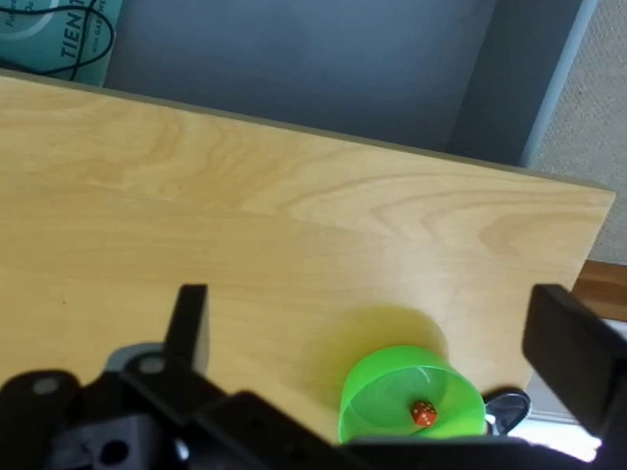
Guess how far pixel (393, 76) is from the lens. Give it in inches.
25.7 in
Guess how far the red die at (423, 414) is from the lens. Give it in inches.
20.0 in
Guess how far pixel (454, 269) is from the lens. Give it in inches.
19.1 in
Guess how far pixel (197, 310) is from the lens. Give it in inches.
5.4 in
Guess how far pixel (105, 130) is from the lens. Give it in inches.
15.7 in
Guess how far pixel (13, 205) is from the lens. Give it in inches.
16.1 in
